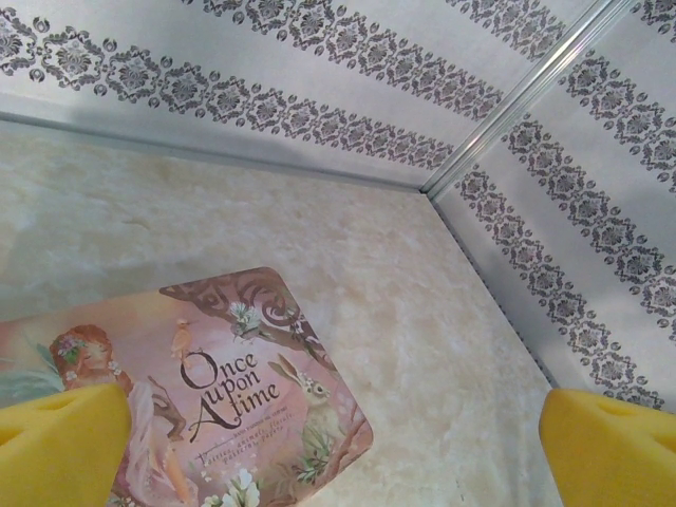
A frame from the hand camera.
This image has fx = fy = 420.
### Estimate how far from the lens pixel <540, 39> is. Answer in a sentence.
I'd estimate 69.5 centimeters.

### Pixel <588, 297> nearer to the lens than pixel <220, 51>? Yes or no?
no

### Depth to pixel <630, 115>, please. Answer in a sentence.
The camera is 66.0 centimeters from pixel <630, 115>.

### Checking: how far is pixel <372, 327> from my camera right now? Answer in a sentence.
Pixel <372, 327> sits about 54.0 centimeters away.

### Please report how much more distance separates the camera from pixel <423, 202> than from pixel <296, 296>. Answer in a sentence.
That's about 35.2 centimeters.

